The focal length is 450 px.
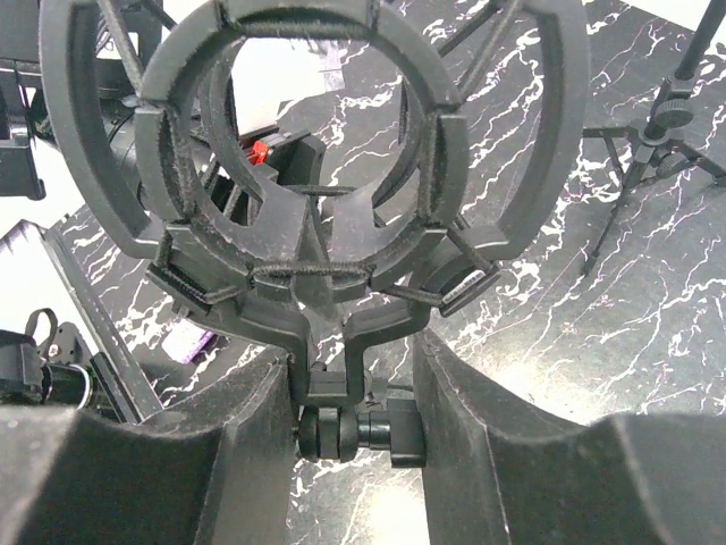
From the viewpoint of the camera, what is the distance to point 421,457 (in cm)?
11.7

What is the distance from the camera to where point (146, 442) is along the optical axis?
4.2 cm

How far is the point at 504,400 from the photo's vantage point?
85 millimetres

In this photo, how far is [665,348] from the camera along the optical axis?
383mm

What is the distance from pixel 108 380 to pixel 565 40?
60.4cm

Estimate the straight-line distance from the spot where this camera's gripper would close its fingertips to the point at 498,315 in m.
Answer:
0.313

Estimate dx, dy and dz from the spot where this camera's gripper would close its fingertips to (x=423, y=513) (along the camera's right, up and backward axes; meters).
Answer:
(0.055, -0.191, -0.244)

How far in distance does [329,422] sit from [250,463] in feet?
0.161

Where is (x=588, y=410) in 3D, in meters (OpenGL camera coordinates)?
(0.195, -0.116, -0.384)

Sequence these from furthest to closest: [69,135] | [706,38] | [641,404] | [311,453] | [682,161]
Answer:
[682,161] → [641,404] → [706,38] → [311,453] → [69,135]

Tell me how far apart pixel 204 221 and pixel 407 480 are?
1.258 ft

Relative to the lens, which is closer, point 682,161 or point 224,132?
point 224,132

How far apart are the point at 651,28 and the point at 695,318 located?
1.076 ft

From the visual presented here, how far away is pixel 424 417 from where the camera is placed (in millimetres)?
117

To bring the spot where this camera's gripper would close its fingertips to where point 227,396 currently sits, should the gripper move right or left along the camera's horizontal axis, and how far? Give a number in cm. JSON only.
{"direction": "left", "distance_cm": 2.5}

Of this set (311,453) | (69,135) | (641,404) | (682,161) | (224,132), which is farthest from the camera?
(682,161)

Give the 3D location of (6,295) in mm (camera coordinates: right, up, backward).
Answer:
(-521, -27, -640)

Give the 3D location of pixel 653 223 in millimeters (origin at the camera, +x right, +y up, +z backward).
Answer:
(276, 51, -419)

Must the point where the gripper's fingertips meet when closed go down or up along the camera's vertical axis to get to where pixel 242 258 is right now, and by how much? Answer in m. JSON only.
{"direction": "up", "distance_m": 0.024}

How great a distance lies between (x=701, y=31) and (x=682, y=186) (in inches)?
8.05

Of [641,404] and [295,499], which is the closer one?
[641,404]

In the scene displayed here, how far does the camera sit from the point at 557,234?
0.442 meters

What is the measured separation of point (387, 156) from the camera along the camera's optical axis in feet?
1.735

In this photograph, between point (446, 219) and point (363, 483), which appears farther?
point (363, 483)

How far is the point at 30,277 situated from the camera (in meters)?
0.640

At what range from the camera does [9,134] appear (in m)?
0.223

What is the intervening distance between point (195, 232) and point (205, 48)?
32 mm
